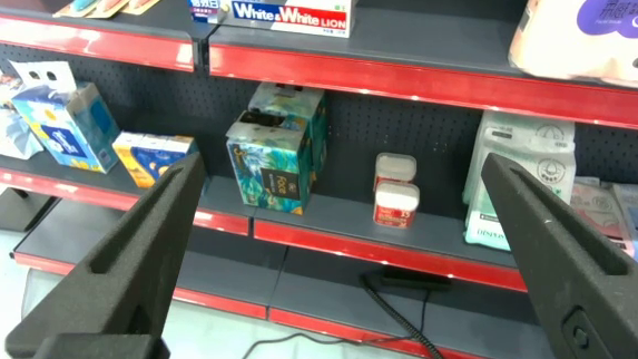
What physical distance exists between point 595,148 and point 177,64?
822mm

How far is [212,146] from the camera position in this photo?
0.848 metres

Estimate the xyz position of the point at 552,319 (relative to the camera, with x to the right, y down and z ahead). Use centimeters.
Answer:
(5.7, 3.4, 8.8)

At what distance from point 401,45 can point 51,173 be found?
799 mm

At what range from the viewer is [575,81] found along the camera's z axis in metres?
0.399

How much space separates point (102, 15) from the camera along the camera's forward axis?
1.613 ft

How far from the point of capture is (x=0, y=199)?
4.238ft

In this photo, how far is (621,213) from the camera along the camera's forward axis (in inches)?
27.86

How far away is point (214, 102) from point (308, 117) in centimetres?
32.6

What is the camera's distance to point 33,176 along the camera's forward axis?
2.630 ft

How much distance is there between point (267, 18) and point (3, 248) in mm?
1261

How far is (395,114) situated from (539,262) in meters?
0.748

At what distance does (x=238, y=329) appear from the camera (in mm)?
992

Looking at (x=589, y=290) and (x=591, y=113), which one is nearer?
(x=589, y=290)

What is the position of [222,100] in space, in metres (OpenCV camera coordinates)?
(-0.233, -0.189, 0.874)

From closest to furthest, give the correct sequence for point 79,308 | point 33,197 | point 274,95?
point 79,308
point 274,95
point 33,197

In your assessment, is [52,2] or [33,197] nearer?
[52,2]

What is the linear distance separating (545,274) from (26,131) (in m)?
1.023

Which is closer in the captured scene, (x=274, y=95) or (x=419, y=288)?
(x=274, y=95)

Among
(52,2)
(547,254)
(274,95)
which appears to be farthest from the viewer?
(274,95)

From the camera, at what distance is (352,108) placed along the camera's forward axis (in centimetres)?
82.7

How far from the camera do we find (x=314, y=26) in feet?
1.517

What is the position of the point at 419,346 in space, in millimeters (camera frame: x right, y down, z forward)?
(254, 421, 914)
